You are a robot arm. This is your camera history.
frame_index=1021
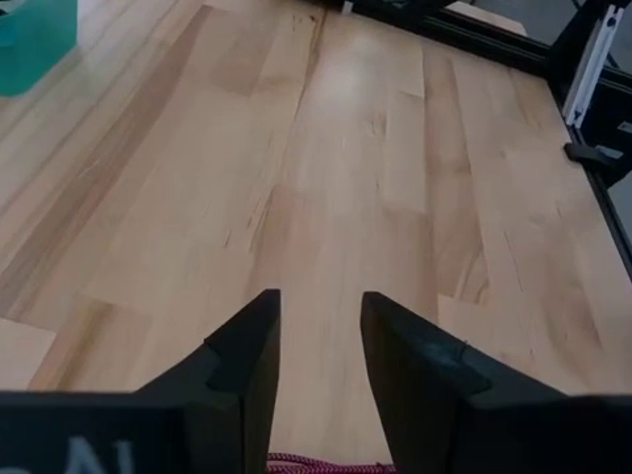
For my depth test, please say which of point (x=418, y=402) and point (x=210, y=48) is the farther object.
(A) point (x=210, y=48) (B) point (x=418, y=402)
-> (A) point (x=210, y=48)
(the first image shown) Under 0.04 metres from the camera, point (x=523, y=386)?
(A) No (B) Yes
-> (A) No
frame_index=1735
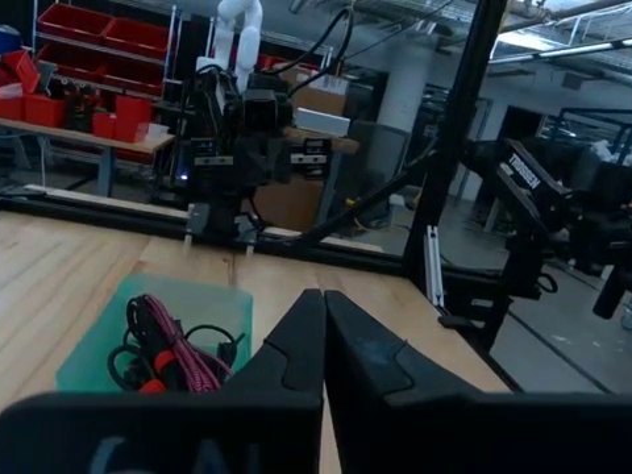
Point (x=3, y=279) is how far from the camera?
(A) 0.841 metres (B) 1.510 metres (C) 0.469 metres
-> (C) 0.469 metres
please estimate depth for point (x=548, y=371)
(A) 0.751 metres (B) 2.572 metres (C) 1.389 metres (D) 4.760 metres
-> (B) 2.572 metres
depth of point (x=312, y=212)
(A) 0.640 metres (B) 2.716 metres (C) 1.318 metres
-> (B) 2.716 metres
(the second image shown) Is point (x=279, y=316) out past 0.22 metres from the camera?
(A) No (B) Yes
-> (B) Yes
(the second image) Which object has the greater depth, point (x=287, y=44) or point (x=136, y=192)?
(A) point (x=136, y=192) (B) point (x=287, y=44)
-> (B) point (x=287, y=44)
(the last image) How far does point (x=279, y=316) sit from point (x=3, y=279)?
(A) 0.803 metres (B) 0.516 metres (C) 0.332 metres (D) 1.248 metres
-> (C) 0.332 metres
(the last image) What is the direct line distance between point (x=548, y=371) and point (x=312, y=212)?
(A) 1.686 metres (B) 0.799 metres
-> (A) 1.686 metres
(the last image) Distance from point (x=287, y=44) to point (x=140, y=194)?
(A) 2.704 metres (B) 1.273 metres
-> (A) 2.704 metres
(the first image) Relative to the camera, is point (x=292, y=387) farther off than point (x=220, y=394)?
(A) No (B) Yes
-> (B) Yes
